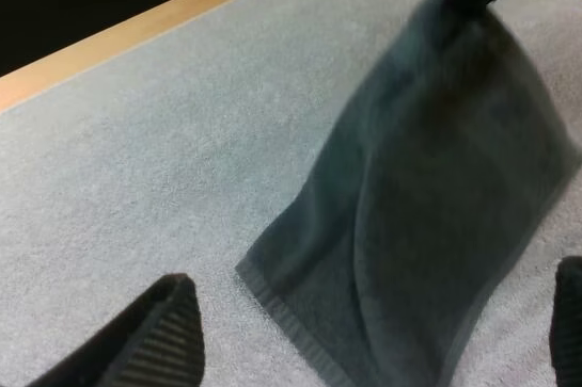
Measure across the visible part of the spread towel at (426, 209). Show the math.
Real size ≈ 18.4 cm
Edges: (325, 142), (512, 266)
Size in pixels = √((512 - 325)² + (266 - 142)²) = 224 px
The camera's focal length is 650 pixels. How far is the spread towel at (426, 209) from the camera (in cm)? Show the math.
Distance = focal length · real size / size in pixels = 650 · 18.4 / 224 = 53.4 cm
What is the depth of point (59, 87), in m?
0.640
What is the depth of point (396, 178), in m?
0.507
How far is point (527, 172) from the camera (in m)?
0.512
